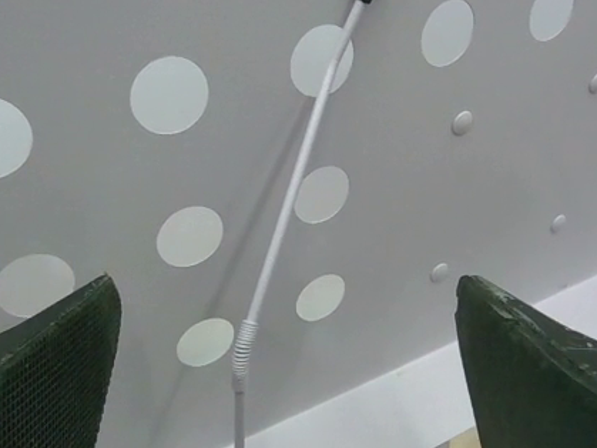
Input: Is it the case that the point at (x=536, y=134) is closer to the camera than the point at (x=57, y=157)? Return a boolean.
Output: False
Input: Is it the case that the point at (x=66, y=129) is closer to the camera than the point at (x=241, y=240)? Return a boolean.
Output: True
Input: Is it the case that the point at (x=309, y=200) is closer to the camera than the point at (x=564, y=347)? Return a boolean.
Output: False
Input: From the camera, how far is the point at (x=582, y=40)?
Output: Its depth is about 21.2 centimetres.
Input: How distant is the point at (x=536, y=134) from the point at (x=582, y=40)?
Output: Somewhere around 3.5 centimetres.
